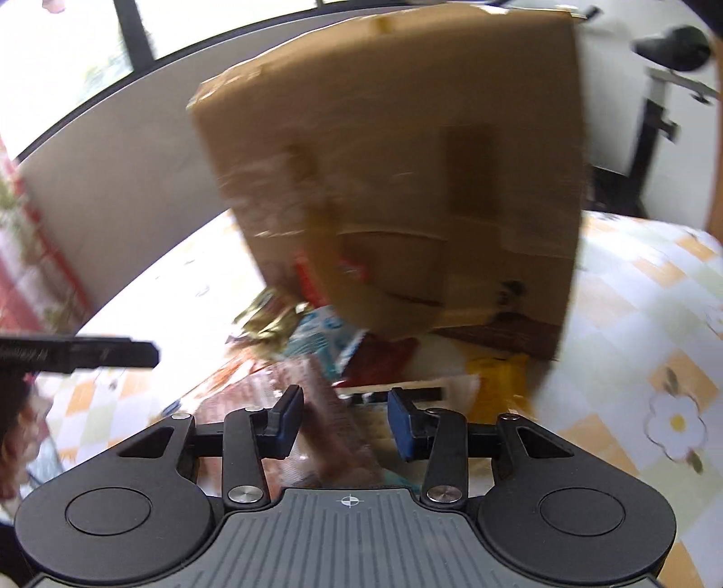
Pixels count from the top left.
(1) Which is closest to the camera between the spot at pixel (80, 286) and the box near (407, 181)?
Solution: the box near (407, 181)
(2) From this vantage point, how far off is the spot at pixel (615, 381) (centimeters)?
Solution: 18 centimeters
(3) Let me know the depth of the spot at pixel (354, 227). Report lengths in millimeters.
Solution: 229 millimeters
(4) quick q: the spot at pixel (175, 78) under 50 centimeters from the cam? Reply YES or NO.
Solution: NO
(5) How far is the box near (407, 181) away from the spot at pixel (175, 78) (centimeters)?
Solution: 118 centimeters
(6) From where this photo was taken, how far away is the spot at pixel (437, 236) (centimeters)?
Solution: 20 centimeters
